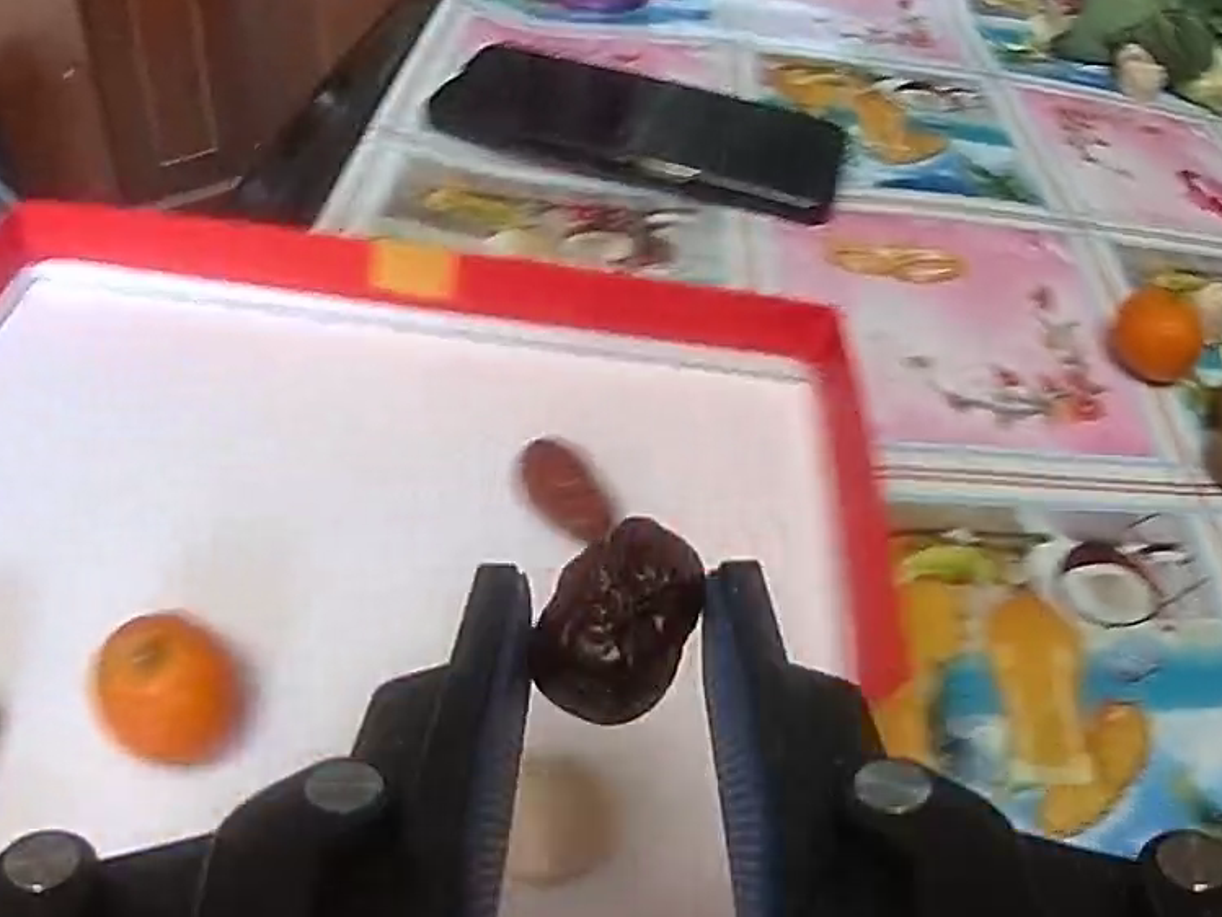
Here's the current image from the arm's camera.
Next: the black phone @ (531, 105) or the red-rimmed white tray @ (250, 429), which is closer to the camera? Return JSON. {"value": "red-rimmed white tray"}
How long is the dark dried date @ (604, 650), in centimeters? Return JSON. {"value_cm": 2.6}
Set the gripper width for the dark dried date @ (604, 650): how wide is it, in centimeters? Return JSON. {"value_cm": 1.7}
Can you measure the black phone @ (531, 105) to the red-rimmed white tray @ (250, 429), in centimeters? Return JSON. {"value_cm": 20.3}
